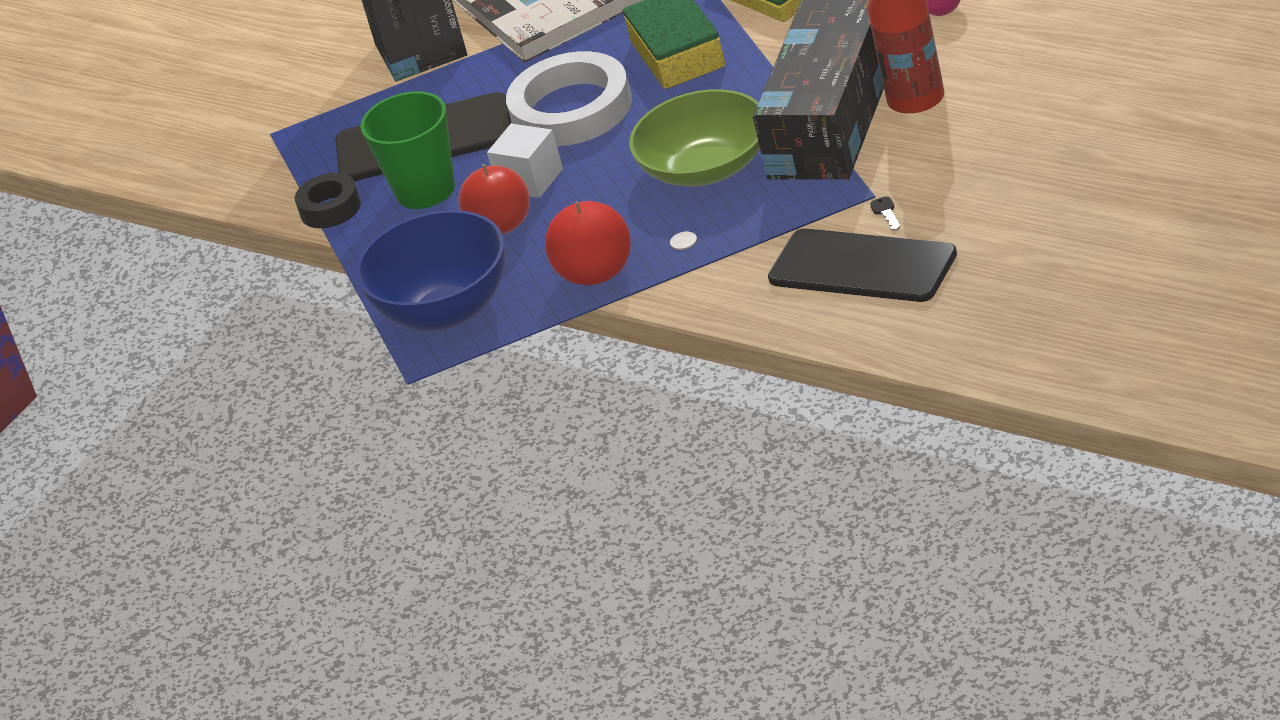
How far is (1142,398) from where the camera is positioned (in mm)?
2867

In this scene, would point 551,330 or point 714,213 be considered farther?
point 551,330

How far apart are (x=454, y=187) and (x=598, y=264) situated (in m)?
0.239

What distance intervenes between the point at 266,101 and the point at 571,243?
48.6 cm

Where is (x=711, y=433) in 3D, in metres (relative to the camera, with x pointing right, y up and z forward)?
(0.080, -0.083, 4.239)

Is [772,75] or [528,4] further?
[528,4]

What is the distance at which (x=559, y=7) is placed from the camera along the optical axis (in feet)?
11.255

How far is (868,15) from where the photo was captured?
3.224m

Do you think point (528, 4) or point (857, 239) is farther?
point (528, 4)

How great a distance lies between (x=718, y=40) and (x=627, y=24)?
102 mm

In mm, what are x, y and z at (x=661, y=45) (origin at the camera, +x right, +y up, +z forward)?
(19, 276, 3311)

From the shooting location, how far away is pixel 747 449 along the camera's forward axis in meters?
4.204

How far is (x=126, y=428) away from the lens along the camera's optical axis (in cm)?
447.7

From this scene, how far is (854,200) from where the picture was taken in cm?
313.8

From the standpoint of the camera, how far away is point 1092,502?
13.170ft

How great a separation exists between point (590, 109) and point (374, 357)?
4.100ft

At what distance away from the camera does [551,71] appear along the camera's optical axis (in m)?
3.348

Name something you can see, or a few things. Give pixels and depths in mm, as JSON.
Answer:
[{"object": "bowl", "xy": [433, 269], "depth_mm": 3168}, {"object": "phone", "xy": [863, 265], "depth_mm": 3056}]
